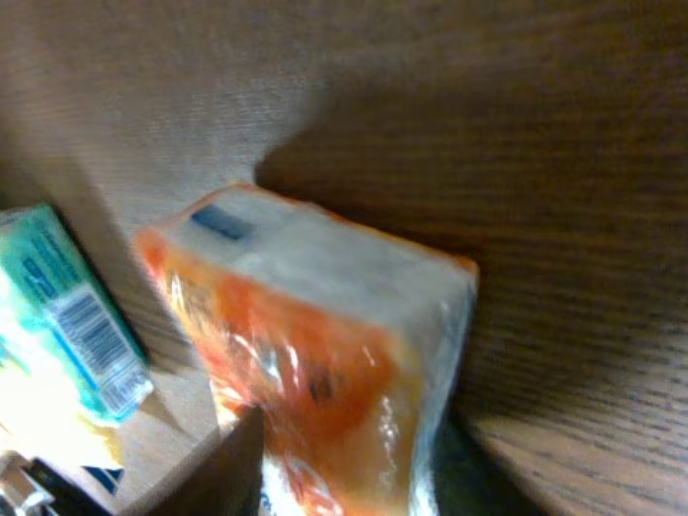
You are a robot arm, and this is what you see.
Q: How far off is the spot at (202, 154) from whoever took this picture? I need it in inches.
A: 3.8 inches from the camera.
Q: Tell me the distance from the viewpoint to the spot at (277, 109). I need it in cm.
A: Maybe 7.9 centimeters.
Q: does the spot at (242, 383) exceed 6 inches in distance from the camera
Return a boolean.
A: False
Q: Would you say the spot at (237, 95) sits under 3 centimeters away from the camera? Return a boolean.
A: False
